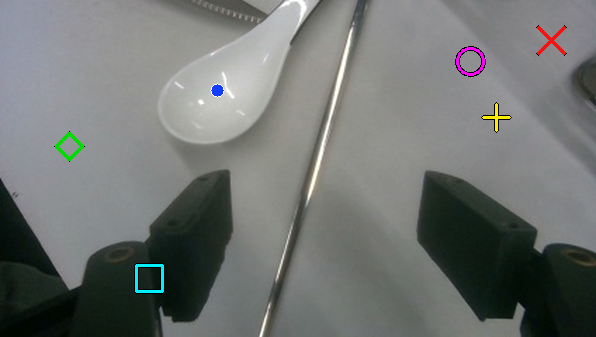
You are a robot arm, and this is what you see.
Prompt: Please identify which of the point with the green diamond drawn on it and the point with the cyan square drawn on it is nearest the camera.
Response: The point with the cyan square drawn on it, I think.

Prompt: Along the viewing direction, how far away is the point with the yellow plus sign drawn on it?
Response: 14 centimeters from the camera.

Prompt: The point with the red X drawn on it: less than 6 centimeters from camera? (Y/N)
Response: N

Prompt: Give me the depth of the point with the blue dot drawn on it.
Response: About 15 centimeters from the camera.

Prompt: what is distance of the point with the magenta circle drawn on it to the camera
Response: It's about 15 centimeters away.

